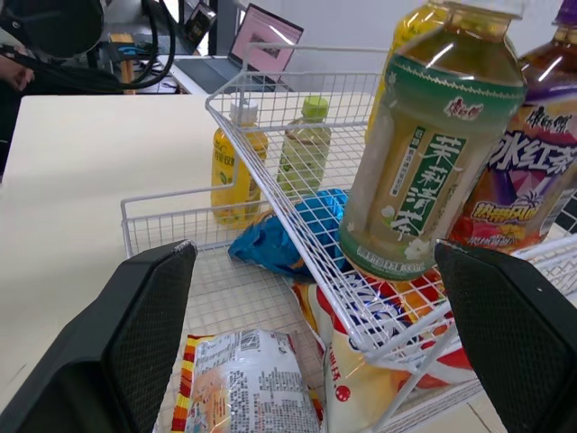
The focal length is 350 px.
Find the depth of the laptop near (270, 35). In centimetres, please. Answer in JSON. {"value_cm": 113.8}
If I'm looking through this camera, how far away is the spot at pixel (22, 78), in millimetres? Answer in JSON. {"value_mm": 1020}
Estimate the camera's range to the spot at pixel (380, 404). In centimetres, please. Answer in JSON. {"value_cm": 23.7}
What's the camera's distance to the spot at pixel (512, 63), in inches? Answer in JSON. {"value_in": 5.4}
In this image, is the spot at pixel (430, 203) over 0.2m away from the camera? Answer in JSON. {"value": false}
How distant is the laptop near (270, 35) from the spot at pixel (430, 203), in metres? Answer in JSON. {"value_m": 1.148}
